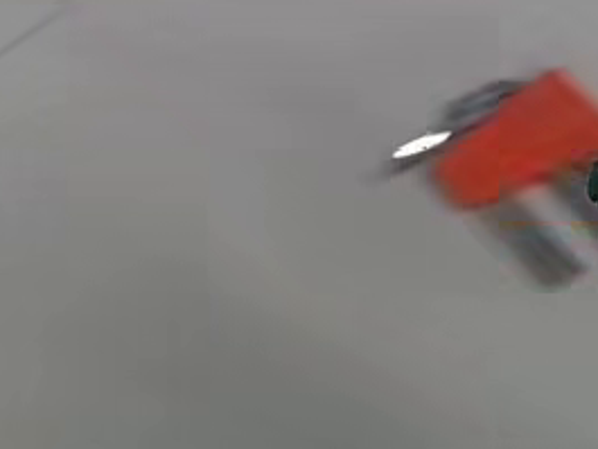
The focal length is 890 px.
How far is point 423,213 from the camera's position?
0.23m

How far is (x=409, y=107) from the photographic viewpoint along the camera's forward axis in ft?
0.83

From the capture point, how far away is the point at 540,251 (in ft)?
0.74

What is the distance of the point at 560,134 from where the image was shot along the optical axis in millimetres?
243

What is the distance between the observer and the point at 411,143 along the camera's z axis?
0.24 meters

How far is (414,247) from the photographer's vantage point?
22.5cm

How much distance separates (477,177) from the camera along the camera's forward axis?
0.777 feet

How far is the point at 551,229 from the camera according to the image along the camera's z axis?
22.9 centimetres

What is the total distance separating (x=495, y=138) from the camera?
24.3cm
